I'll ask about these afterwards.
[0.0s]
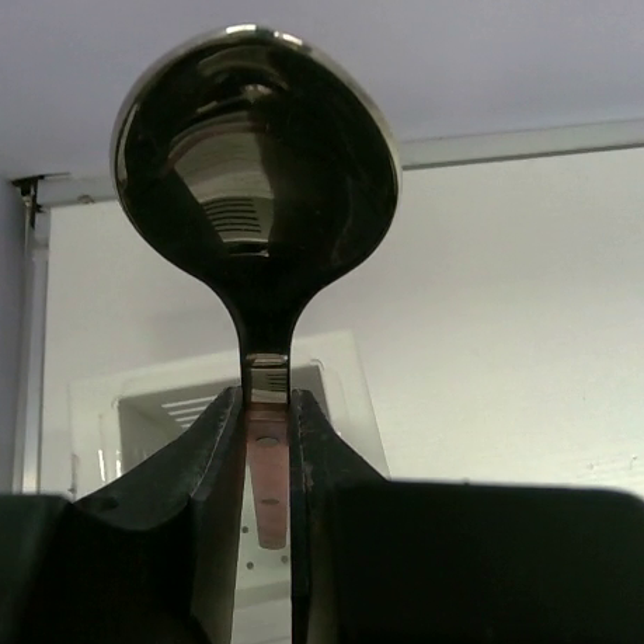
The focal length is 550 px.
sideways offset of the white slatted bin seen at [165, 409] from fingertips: 39 millimeters to the left
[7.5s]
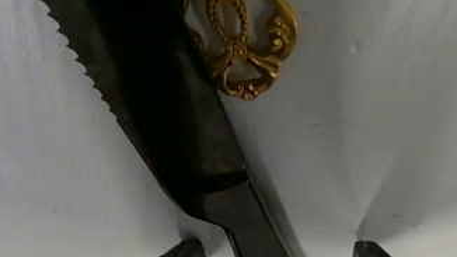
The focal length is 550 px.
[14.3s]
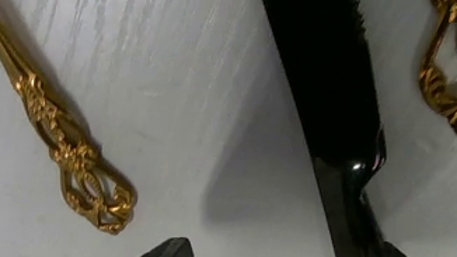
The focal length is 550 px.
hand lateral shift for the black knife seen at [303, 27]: 7 millimeters to the right
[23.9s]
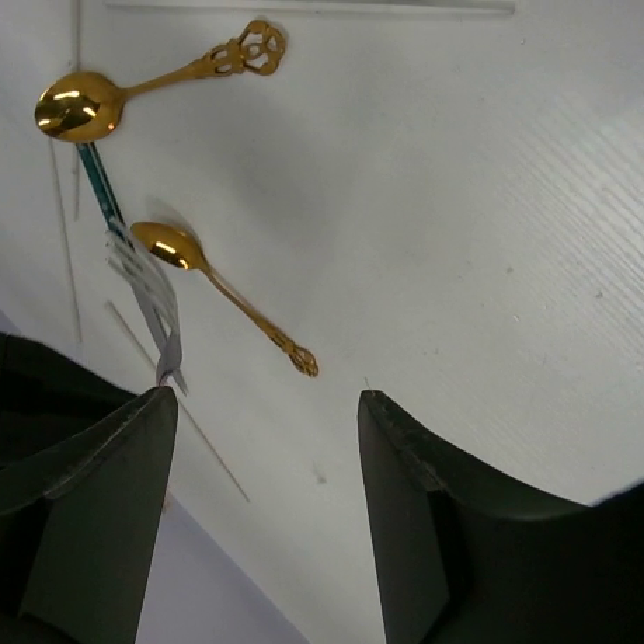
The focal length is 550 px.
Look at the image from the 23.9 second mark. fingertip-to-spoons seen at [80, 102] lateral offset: 127 millimeters to the left
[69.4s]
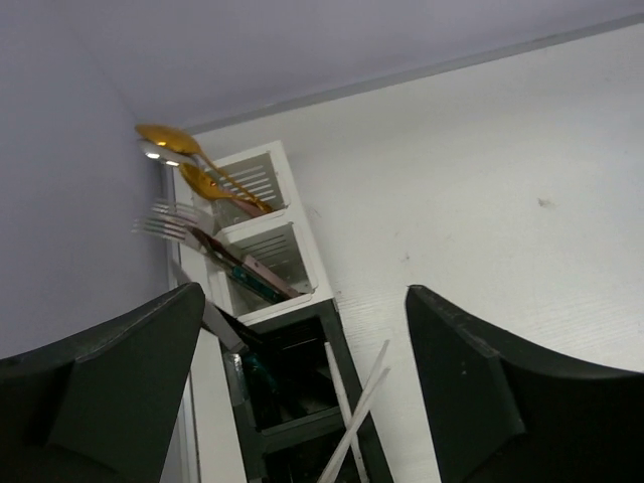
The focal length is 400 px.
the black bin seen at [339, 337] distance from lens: 332 millimeters
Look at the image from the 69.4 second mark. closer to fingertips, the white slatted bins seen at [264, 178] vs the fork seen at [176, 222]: the fork
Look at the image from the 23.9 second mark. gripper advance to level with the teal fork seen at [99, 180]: 266 millimeters
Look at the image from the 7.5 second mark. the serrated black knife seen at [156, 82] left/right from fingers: 19 millimeters to the left
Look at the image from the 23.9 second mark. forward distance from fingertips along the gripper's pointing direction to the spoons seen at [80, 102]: 256 millimeters
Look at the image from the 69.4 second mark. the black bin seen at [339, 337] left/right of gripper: right
